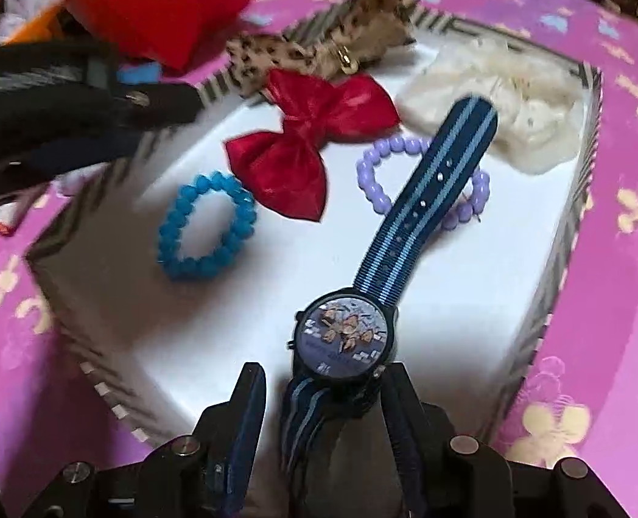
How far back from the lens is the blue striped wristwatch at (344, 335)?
It's 13.6 cm away.
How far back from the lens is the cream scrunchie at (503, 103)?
It's 17.8 cm away.
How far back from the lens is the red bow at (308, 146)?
It's 19.7 cm away.
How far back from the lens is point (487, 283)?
It's 15.6 cm away.
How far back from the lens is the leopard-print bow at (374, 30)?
It's 22.3 cm away.
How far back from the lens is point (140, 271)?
It's 18.5 cm away.
